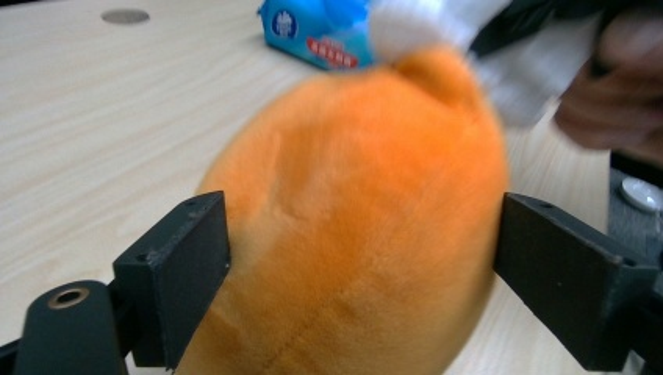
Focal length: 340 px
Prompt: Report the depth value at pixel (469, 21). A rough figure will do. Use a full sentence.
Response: Pixel (469, 21) is at a depth of 99 mm.

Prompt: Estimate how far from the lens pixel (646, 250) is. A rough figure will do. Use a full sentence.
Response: From where the picture was taken, pixel (646, 250) is about 1122 mm away.

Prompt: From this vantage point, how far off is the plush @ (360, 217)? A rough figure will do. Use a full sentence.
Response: The estimated depth of the plush @ (360, 217) from the camera is 100 mm.

